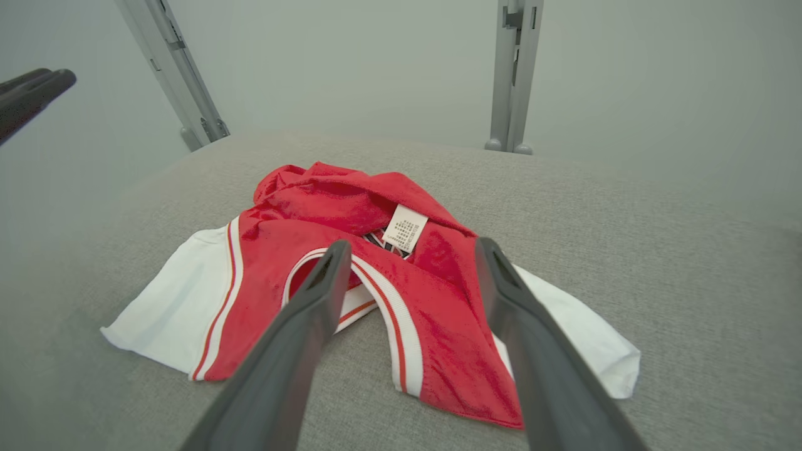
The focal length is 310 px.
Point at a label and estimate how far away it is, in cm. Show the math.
Location: (405, 228)
Opposite edges: (395, 248), (413, 211)
Size in the image = √((413 - 395)² + (248 - 211)²) = 41 px
Physical size ≈ 3.2 cm
Depth = focal length · physical size / size in the image = 310 · 3.2 / 41 = 24.2 cm
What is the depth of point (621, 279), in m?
0.24
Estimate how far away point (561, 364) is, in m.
0.07
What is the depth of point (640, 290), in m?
0.23
